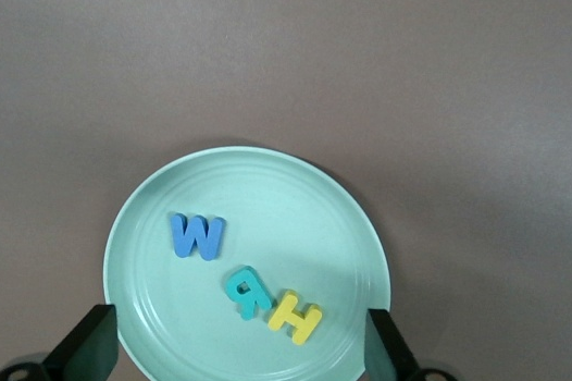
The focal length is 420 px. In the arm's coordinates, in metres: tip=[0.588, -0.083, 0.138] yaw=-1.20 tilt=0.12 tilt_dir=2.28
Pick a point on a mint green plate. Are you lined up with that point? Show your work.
Mint green plate: pixel (295, 228)
Spot straight below the gripper: (275, 232)
Offset right in the image ~ 0.014 m
Offset up in the image ~ 0.003 m
Image right, in the arm's axes = (cos(yaw), sin(yaw)) = (cos(-1.20), sin(-1.20)) = (0.362, -0.932)
Image up, in the arm's axes = (-sin(yaw), cos(yaw)) = (0.932, 0.362)
Move = offset right * image right + offset up * image up = 0.014 * (0.362, -0.932) + 0.003 * (0.932, 0.362) = (0.008, -0.012) m
Target = tip + move = (0.588, -0.083) + (0.008, -0.012) = (0.596, -0.095) m
Distance to move = sqrt(0.008**2 + (-0.012)**2) = 0.014 m
Lined up (within 0.02 m)? 0.014 < 0.02, so yes
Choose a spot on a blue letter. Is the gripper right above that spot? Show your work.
Blue letter: pixel (191, 233)
Spot straight below the gripper: (275, 232)
Offset right in the image ~ -0.060 m
Offset up in the image ~ 0.000 m
Image right, in the arm's axes = (cos(yaw), sin(yaw)) = (cos(-1.20), sin(-1.20)) = (0.362, -0.932)
Image up, in the arm's axes = (-sin(yaw), cos(yaw)) = (0.932, 0.362)
Move = offset right * image right + offset up * image up = -0.060 * (0.362, -0.932) + 0.000 * (0.932, 0.362) = (-0.022, 0.056) m
Target = tip + move = (0.588, -0.083) + (-0.022, 0.056) = (0.566, -0.027) m
Distance to move = sqrt((-0.022)**2 + 0.056**2) = 0.060 m
Lined up (within 0.02 m)? 0.060 >= 0.02, so no
